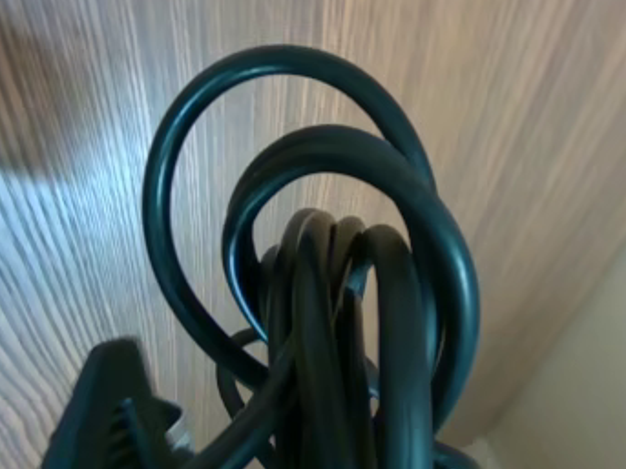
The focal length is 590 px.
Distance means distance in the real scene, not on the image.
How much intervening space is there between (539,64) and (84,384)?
30.9 cm

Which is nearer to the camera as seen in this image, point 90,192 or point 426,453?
point 426,453

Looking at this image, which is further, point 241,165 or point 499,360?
point 499,360

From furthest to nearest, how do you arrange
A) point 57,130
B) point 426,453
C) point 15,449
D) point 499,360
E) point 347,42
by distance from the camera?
point 499,360 → point 15,449 → point 347,42 → point 57,130 → point 426,453

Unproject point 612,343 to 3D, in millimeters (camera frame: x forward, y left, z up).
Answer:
(651, -348, -127)

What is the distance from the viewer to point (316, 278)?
8.8 centimetres

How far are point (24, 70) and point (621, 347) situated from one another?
64.4 centimetres

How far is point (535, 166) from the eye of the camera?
0.424 metres

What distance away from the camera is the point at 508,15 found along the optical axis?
0.308 meters

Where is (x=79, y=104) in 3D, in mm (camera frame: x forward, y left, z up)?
(253, 94, 52)

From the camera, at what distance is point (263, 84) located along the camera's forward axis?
0.921ft

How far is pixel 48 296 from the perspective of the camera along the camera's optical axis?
1.065 ft

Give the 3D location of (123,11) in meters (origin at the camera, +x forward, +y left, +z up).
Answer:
(0.233, 0.070, 0.083)

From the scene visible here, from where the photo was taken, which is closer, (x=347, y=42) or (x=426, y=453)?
(x=426, y=453)

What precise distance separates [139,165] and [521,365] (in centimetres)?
61.8

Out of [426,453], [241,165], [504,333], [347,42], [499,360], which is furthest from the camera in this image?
[499,360]

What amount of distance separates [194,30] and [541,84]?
0.220 meters

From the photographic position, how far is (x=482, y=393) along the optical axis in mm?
768

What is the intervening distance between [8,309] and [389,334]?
0.967 ft

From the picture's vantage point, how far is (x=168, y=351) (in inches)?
15.99

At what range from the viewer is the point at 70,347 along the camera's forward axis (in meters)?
0.362

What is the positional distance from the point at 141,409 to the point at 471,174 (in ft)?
0.983

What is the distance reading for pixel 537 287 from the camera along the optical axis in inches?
23.11
